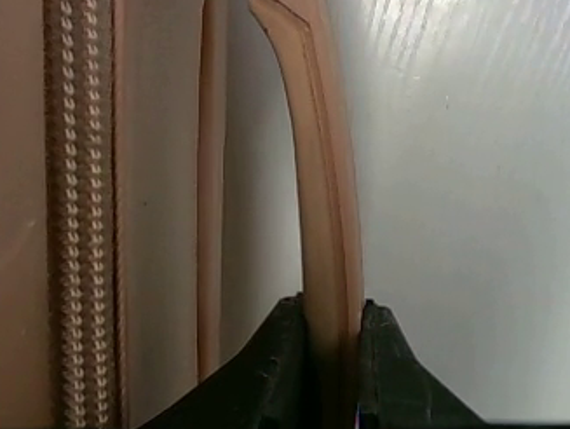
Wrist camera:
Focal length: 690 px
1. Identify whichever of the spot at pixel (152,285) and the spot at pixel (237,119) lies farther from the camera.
spot at pixel (237,119)
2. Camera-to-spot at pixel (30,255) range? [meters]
0.116
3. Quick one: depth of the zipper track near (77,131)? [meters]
0.118
